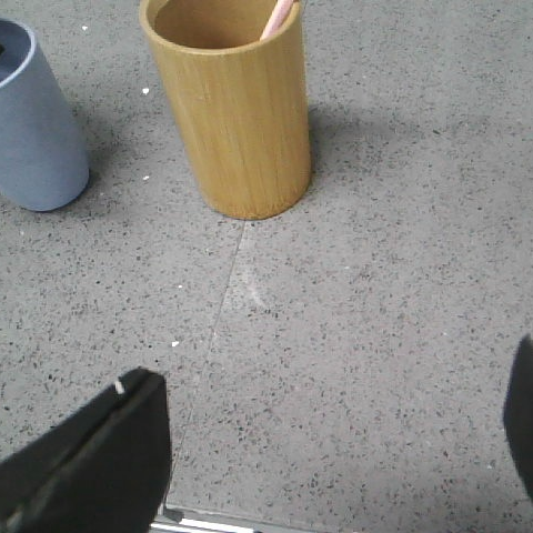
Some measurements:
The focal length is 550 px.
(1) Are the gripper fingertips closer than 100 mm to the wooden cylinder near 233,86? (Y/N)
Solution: N
